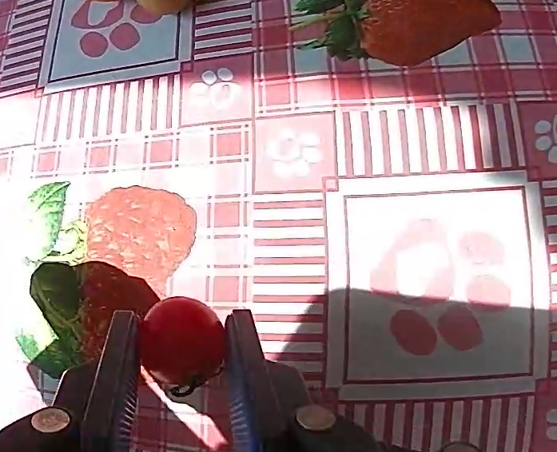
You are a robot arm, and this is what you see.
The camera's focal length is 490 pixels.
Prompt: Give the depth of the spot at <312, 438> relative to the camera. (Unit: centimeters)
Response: 7.6 cm

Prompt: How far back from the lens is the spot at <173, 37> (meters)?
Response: 0.192 m

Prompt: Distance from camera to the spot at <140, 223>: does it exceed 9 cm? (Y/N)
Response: Y

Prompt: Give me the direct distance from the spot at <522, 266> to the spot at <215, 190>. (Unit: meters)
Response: 0.111 m

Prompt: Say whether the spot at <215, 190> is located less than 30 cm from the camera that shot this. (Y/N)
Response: Y

